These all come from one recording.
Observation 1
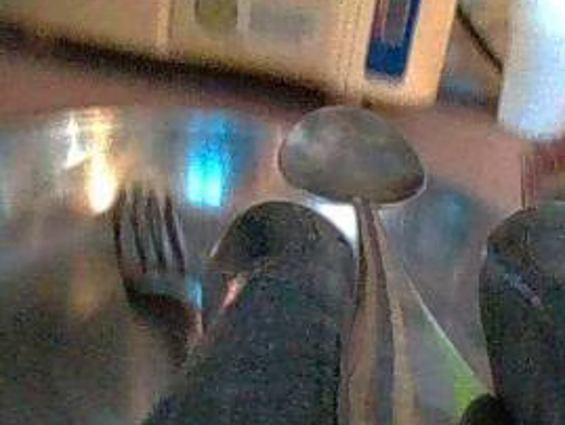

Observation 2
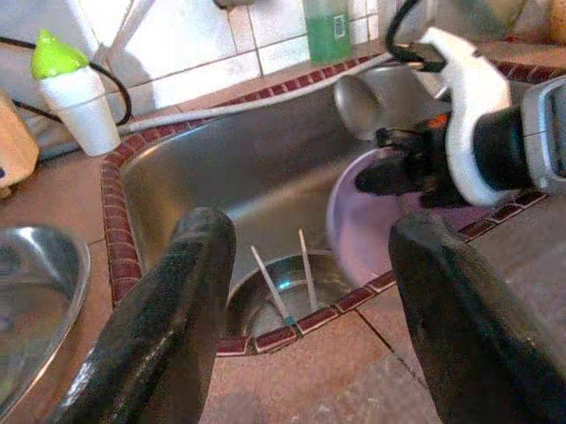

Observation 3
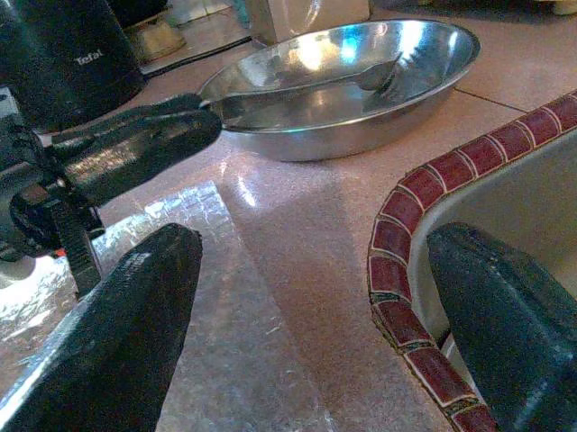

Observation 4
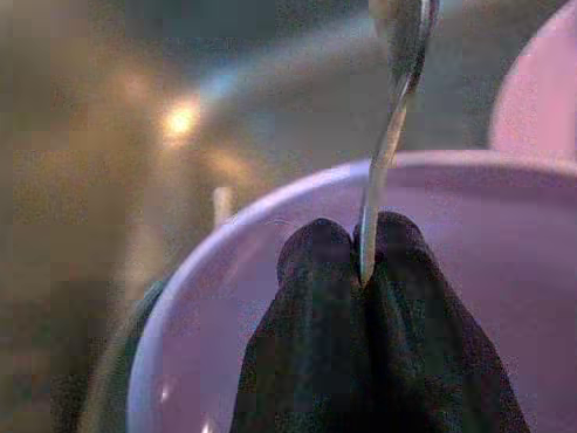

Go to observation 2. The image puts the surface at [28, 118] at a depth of 40.2 centimetres.
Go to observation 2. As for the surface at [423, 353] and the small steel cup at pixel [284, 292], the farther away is the small steel cup at pixel [284, 292].
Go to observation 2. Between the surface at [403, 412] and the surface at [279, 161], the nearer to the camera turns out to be the surface at [403, 412].
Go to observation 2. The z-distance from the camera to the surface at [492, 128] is 18.6 centimetres.
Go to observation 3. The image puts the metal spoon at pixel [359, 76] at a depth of 25.9 centimetres.
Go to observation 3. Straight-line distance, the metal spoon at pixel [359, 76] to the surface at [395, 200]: 13.0 centimetres.
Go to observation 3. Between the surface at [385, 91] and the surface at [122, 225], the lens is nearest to the surface at [122, 225].
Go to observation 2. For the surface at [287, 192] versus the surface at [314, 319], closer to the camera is the surface at [314, 319].
